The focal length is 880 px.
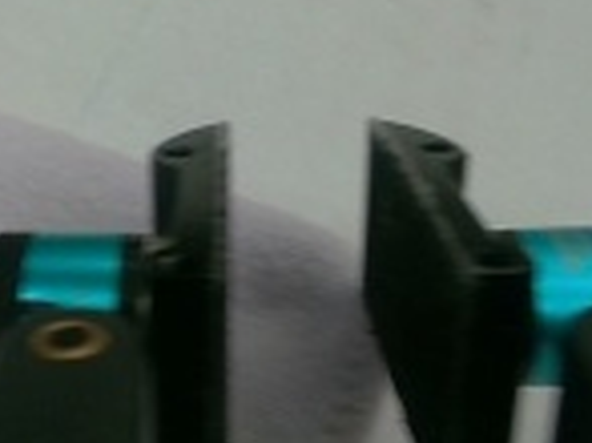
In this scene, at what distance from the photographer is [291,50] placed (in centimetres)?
16.5

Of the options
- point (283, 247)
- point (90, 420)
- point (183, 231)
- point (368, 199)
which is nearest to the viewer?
point (90, 420)

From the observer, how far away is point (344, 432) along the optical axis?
12.8cm

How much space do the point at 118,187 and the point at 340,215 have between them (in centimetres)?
3.7

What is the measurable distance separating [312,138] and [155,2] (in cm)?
4.4

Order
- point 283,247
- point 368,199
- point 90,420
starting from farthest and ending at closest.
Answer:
point 283,247 → point 368,199 → point 90,420

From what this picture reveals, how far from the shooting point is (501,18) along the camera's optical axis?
0.174 m

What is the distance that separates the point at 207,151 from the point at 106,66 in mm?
72

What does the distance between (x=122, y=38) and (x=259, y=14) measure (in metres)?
0.027

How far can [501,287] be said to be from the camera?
77mm

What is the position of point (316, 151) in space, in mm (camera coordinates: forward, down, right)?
(153, -12, 3)

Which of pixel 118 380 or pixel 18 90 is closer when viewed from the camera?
pixel 118 380

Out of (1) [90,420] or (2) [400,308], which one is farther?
(2) [400,308]

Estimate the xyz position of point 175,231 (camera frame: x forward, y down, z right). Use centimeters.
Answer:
(8.2, 0.1, -1.2)

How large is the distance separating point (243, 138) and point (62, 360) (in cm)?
9.0

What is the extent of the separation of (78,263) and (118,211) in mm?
58

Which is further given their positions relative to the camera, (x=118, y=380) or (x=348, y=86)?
(x=348, y=86)

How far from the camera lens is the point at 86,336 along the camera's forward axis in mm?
70

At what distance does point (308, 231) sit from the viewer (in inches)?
5.70

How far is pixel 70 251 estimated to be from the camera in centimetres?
8.3

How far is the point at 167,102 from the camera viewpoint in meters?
0.156

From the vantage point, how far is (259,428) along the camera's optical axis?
5.02 inches

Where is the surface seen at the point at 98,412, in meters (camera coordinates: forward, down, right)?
(0.062, 0.013, -0.014)
